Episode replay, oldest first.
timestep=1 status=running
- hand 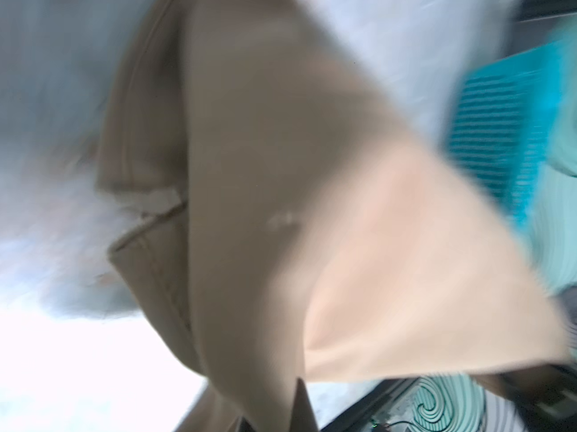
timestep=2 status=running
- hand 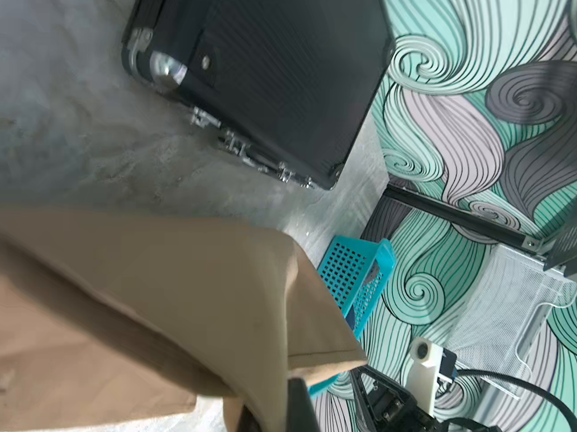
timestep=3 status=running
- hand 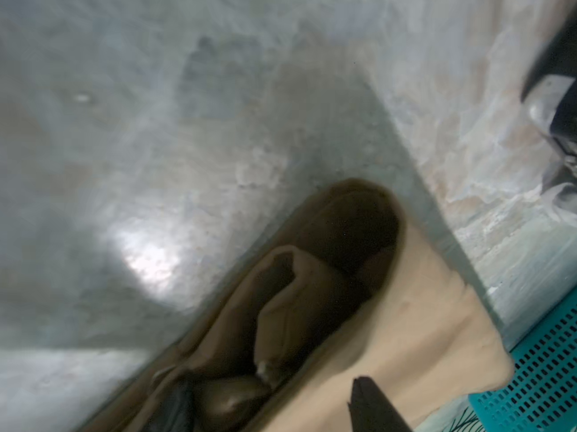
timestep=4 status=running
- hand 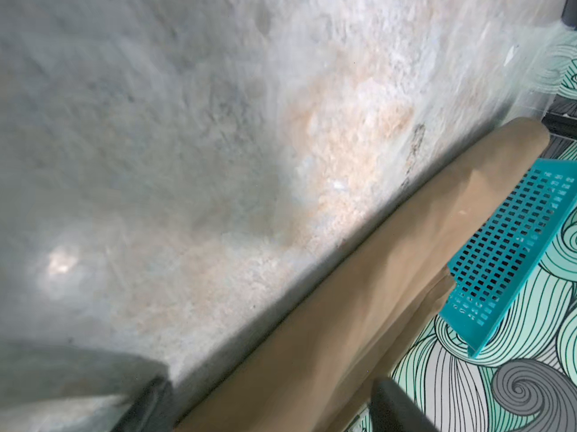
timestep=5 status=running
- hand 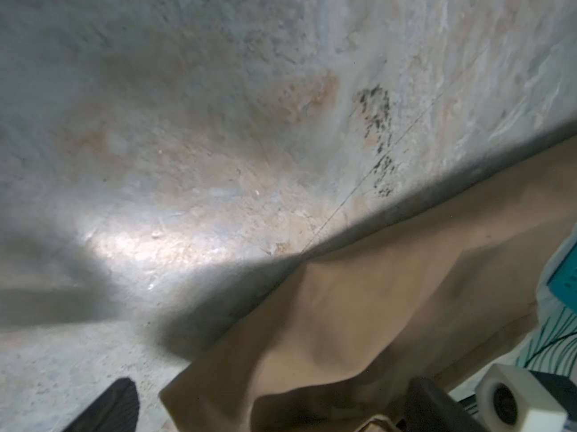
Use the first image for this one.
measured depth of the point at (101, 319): 5.7 in
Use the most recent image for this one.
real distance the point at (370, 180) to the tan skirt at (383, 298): 2.2 in
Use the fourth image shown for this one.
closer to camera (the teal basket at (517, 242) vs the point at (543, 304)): the teal basket at (517, 242)
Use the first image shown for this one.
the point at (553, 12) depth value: 23.5 in
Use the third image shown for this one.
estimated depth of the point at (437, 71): 3.5 in
